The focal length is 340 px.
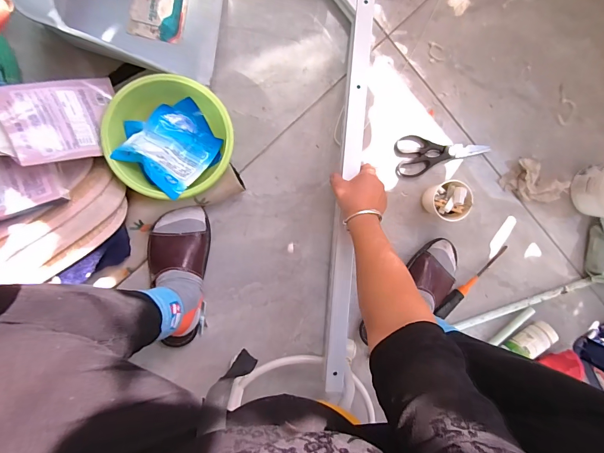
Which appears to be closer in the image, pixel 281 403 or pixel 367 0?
pixel 281 403

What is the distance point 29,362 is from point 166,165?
0.374 metres

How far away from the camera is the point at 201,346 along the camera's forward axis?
0.684 metres

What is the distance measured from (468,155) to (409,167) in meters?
0.117

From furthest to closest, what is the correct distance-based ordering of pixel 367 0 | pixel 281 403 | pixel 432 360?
pixel 367 0 > pixel 281 403 > pixel 432 360

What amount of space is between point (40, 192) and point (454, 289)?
721 millimetres

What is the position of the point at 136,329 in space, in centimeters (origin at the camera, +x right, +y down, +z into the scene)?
(-18.4, 11.6, 40.7)

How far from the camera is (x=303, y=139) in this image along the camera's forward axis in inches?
25.27

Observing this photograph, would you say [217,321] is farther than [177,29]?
Yes

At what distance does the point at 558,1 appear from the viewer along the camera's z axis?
61.4 cm

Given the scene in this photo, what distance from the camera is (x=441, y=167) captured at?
2.135 feet

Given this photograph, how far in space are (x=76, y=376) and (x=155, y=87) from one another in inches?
19.62

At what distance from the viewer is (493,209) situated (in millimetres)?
654

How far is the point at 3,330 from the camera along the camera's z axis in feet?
0.903

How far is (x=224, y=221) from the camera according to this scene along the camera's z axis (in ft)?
2.143

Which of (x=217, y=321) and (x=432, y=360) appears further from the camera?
(x=217, y=321)

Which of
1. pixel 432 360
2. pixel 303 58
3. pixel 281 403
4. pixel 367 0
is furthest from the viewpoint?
pixel 303 58

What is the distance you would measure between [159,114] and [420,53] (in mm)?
494

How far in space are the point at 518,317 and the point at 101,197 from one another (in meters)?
0.813

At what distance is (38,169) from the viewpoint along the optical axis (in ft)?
1.770

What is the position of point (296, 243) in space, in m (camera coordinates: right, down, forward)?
(-0.007, 0.033, 0.664)

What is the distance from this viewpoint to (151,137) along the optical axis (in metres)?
0.590

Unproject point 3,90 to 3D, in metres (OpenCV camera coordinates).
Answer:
(-0.409, -0.189, 0.512)
